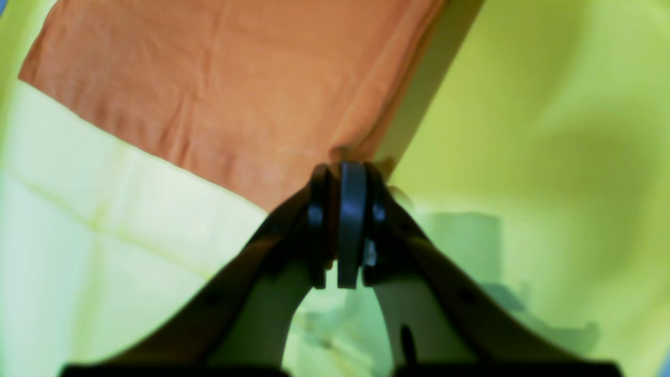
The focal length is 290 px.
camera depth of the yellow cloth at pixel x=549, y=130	14.1 centimeters
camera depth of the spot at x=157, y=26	20.1 centimeters
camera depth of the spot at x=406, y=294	7.6 centimeters
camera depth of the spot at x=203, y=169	19.7 centimeters
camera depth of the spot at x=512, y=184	14.8 centimeters
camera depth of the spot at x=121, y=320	23.9 centimeters
